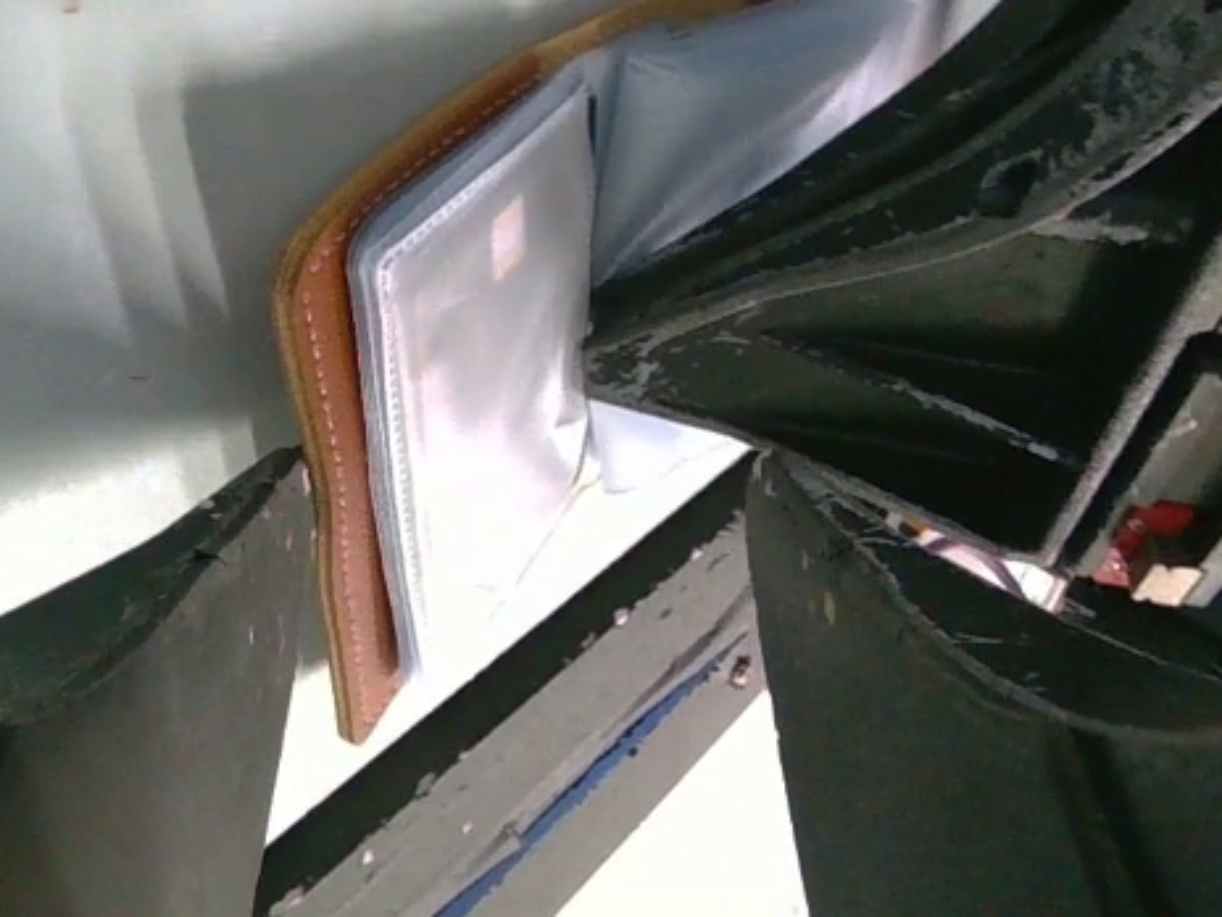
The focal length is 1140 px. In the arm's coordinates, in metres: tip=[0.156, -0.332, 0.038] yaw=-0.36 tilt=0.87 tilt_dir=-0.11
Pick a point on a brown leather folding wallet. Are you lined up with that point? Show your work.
Brown leather folding wallet: pixel (317, 330)
Going straight down, the gripper lands at: (428, 412)
Error right in the picture ≈ -0.013 m
Error up in the picture ≈ 0.021 m
Picture right, in the arm's axes = (cos(yaw), sin(yaw)) = (cos(-0.36), sin(-0.36)) = (0.936, -0.352)
Picture up, in the arm's axes = (-sin(yaw), cos(yaw)) = (0.352, 0.936)
Move = error right × picture right + error up × picture up = -0.013 × (0.936, -0.352) + 0.021 × (0.352, 0.936) = (-0.005, 0.024) m
New position = tip + move = (0.156, -0.332) + (-0.005, 0.024) = (0.151, -0.308) m
Length of the move = √((-0.005)² + 0.024²) = 0.025 m
Lined up (within 0.02 m)? 0.025 ≥ 0.02, so no
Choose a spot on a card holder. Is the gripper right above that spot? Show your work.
Card holder: pixel (672, 167)
Going straight down, the gripper lands at: (428, 412)
Error right in the picture ≈ 0.058 m
Error up in the picture ≈ 0.013 m
Picture right, in the arm's axes = (cos(yaw), sin(yaw)) = (cos(-0.36), sin(-0.36)) = (0.936, -0.352)
Picture up, in the arm's axes = (-sin(yaw), cos(yaw)) = (0.352, 0.936)
Move = error right × picture right + error up × picture up = 0.058 × (0.936, -0.352) + 0.013 × (0.352, 0.936) = (0.059, -0.008) m
New position = tip + move = (0.156, -0.332) + (0.059, -0.008) = (0.215, -0.340) m
Length of the move = √(0.059² + (-0.008)²) = 0.060 m
Lined up (within 0.02 m)? 0.060 ≥ 0.02, so no
